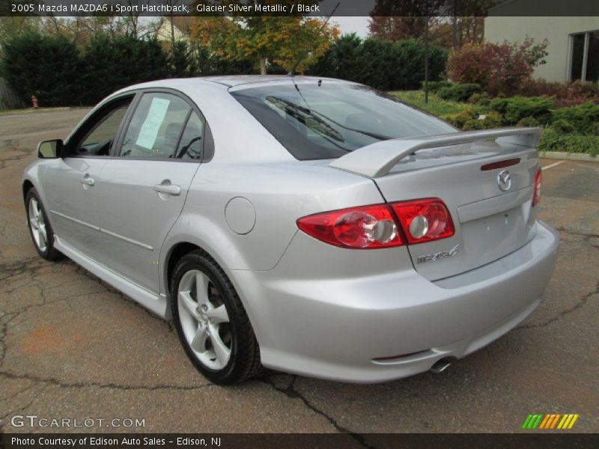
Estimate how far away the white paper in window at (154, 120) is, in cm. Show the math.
Opposite edges: (162, 98), (143, 147)
Real size: about 32.8 cm
Size in the image = sqrt((162 - 143)^2 + (147 - 98)^2) = 53 px
Focal length: about 510 px
Distance = focal length * real size / size in the image = 510 * 32.8 / 53 = 315.6 cm
